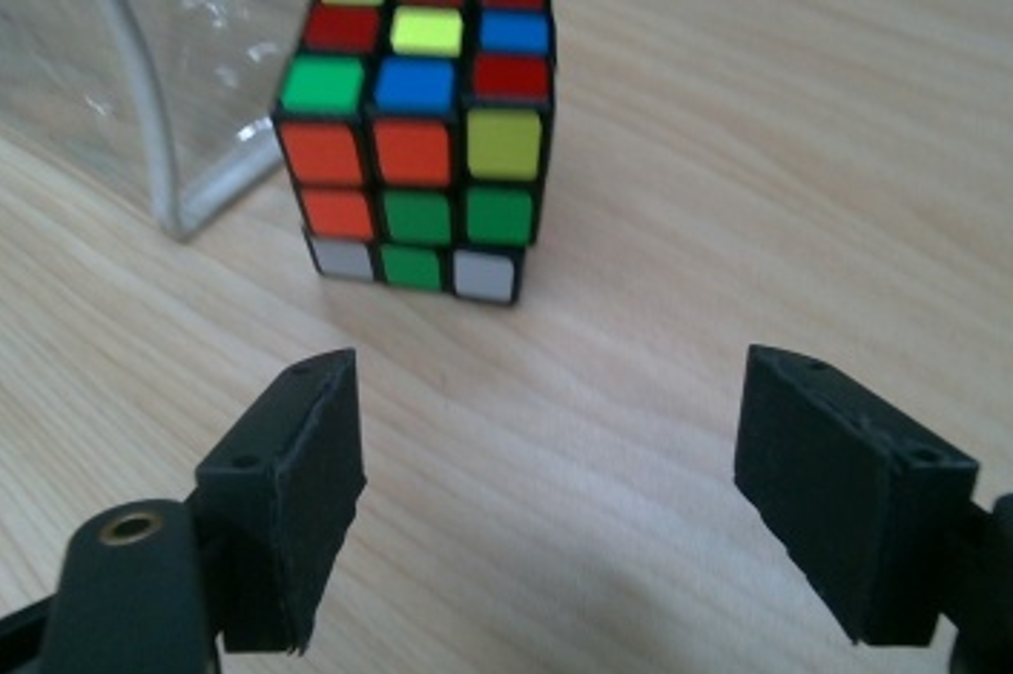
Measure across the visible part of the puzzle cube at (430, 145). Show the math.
Physical span ≈ 5.4 cm
Edges: (281, 137), (550, 153)
Span in the image = √((550 − 281)² + (153 − 137)²) = 269 px
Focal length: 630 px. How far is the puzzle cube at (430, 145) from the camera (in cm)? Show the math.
Distance = focal length × physical span / span in the image = 630 × 5.4 / 269 = 12.6 cm
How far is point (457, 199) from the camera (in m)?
0.137
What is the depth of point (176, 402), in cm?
14.7
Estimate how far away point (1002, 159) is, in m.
0.204
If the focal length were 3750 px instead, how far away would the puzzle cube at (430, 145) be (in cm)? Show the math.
Distance = focal length × physical span / span in the image = 3750 × 5.4 / 269 = 75.3 cm
